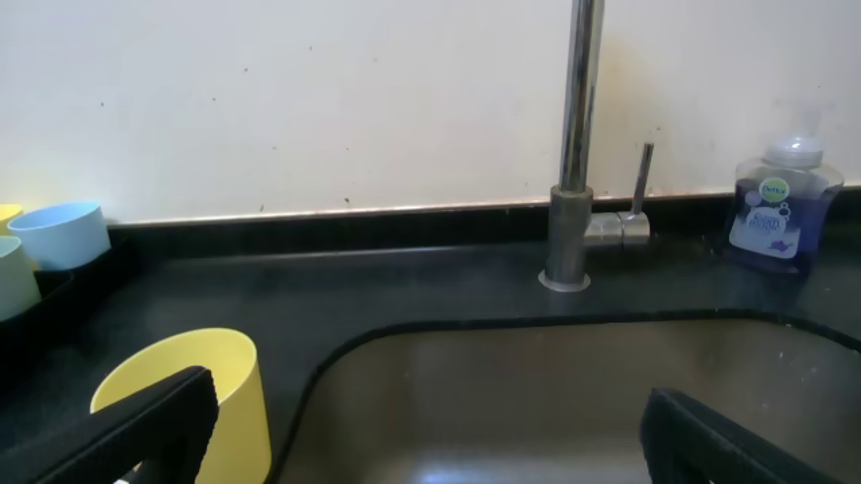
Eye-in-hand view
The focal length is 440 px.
Q1. Which way would a fan aimed from the loose yellow cup @ (240, 428) at the faucet @ (580, 148) push the air, left or right as seen by the camera? Format: JSON
A1. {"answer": "right"}

Q2. To extend this photo's scene beyond the gripper, continuing away from the loose yellow cup @ (240, 428), should I add canvas on the right or left edge? Format: JSON
A2. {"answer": "right"}

Q3. From the camera's view, which side of the gripper is the faucet @ (580, 148) on, left or right? Format: JSON
A3. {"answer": "right"}

